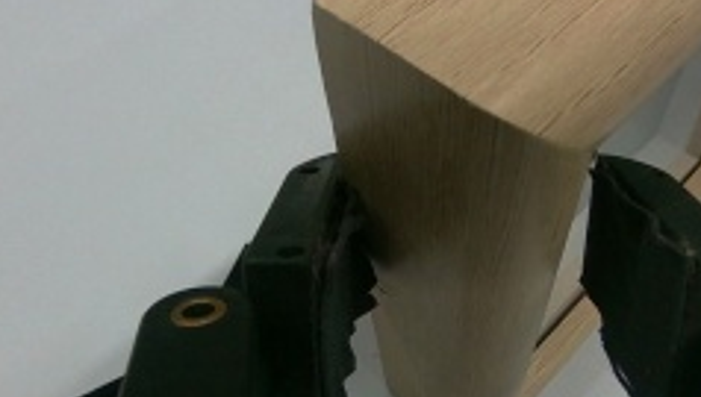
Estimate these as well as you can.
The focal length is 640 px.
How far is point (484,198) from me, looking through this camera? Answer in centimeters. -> It's roughly 6.7 centimeters from the lens.
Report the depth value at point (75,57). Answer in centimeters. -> It's roughly 23.6 centimeters from the lens.
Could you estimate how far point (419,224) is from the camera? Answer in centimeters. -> Somewhere near 8.2 centimeters.
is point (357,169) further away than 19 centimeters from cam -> no
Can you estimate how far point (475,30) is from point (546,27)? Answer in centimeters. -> They're about 0.7 centimeters apart.
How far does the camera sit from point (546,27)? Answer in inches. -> 2.5 inches from the camera.
